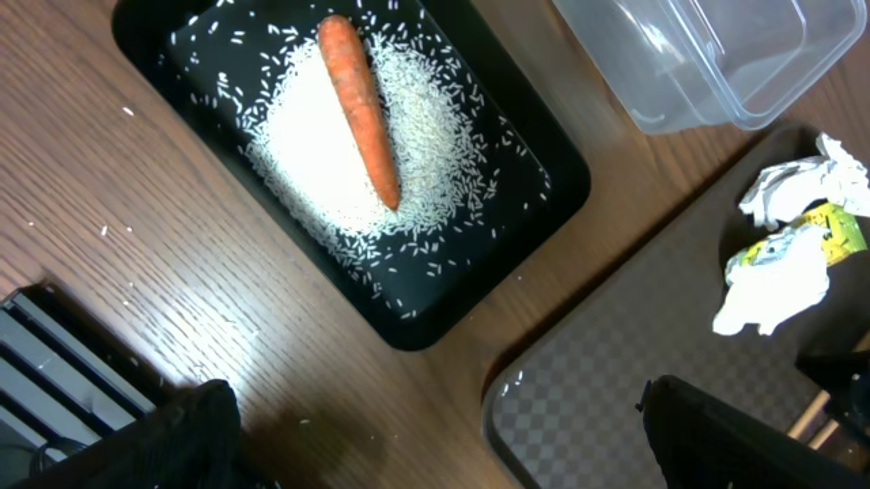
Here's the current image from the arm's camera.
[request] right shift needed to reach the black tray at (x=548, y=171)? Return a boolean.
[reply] True
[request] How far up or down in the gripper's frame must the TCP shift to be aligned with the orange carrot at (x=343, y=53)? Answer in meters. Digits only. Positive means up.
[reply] 0.059
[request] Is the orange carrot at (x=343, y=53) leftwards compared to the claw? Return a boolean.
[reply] True
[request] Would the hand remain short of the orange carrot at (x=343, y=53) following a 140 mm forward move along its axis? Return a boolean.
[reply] True
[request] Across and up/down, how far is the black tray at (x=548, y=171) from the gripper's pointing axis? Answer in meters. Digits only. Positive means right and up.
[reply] [0.085, -0.027]
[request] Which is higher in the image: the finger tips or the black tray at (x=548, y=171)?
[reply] The black tray at (x=548, y=171)
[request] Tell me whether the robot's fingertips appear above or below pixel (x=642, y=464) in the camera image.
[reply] Above
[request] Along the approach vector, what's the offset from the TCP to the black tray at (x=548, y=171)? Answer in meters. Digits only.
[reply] 0.262
